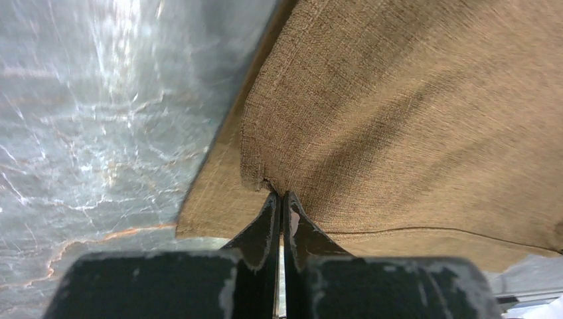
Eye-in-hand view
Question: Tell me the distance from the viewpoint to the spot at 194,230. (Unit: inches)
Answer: 7.9 in

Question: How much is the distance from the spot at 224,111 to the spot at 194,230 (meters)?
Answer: 0.097 m

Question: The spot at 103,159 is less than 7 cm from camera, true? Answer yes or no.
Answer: no

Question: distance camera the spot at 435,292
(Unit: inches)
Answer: 1.2 in

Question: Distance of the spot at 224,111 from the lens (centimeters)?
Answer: 14.7 cm

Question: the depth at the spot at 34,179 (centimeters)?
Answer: 14.5 cm

